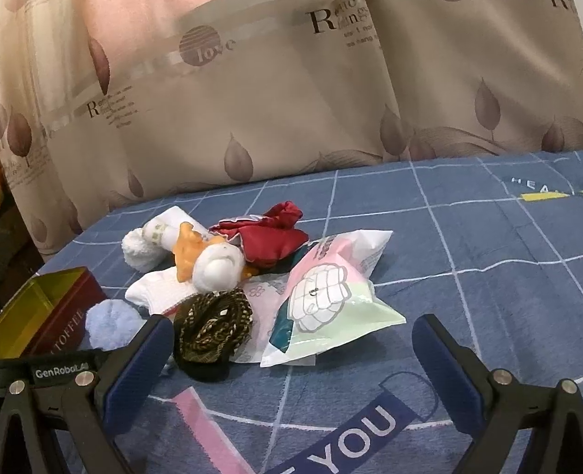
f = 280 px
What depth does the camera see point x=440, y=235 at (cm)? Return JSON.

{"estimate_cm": 25.5}

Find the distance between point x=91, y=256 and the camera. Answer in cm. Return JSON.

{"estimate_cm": 43.3}

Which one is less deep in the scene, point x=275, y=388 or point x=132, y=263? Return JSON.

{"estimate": "point x=275, y=388"}

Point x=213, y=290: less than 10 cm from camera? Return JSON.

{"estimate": false}

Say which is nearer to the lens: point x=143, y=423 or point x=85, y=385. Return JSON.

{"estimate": "point x=85, y=385"}

